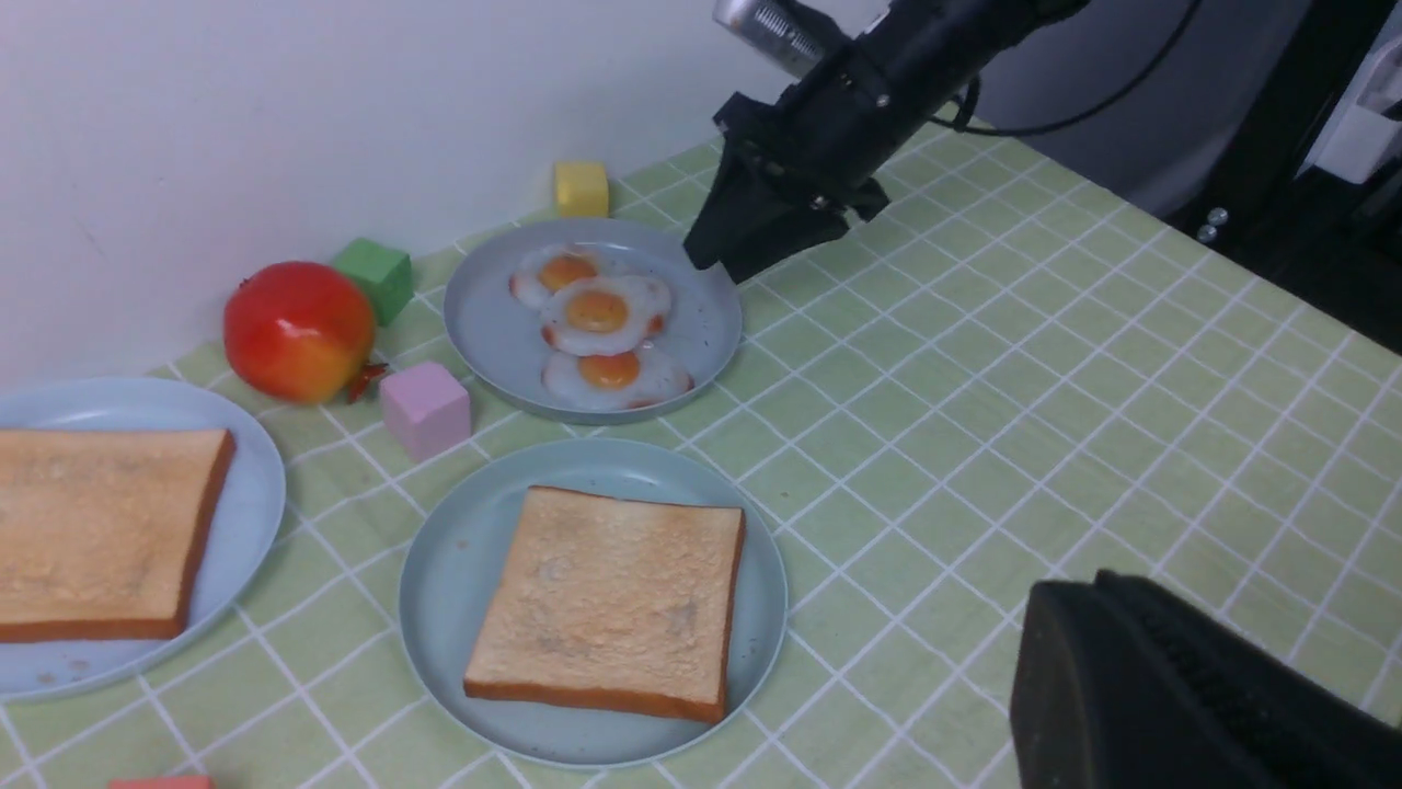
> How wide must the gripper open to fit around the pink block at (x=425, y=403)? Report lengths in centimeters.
4.8cm
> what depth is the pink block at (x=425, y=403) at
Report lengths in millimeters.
About 524mm from the camera.
